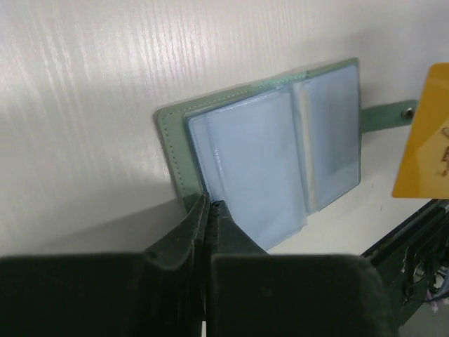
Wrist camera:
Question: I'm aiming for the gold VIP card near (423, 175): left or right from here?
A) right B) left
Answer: A

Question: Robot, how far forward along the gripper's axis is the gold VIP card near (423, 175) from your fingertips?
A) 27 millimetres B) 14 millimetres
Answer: A

